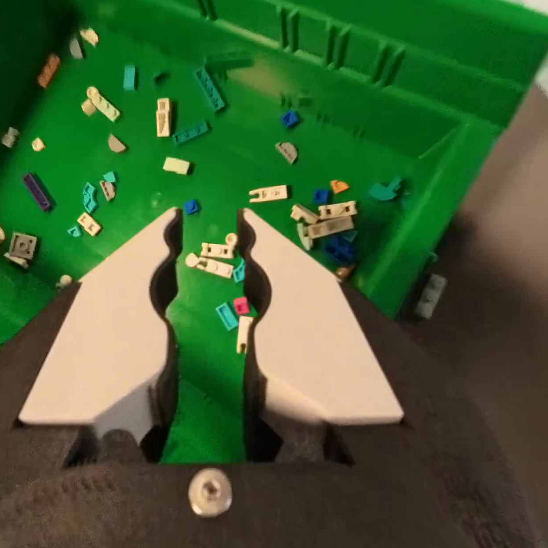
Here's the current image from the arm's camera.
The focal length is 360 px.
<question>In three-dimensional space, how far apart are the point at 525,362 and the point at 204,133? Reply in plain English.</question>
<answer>The 3D distance between the point at 525,362 and the point at 204,133 comes to 0.221 m.</answer>
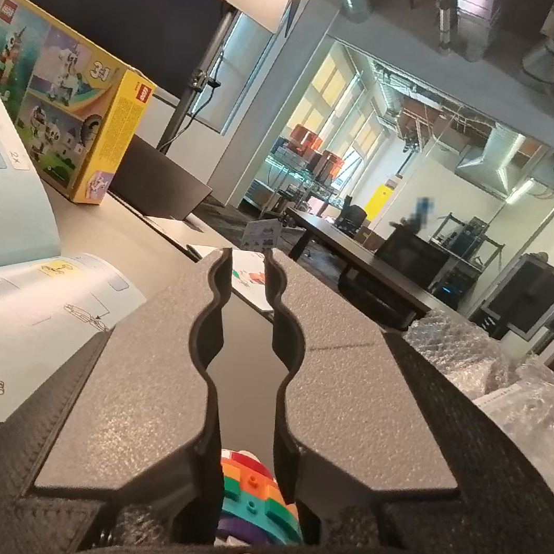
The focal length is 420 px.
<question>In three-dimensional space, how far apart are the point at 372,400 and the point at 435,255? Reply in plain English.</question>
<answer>The 3D distance between the point at 372,400 and the point at 435,255 comes to 3.289 m.</answer>
